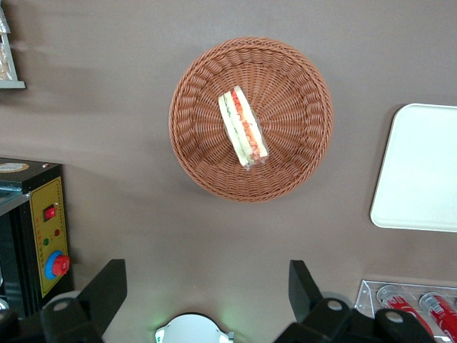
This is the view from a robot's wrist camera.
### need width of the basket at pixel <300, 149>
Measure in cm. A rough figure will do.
29 cm

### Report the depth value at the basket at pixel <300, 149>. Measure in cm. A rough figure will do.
55 cm

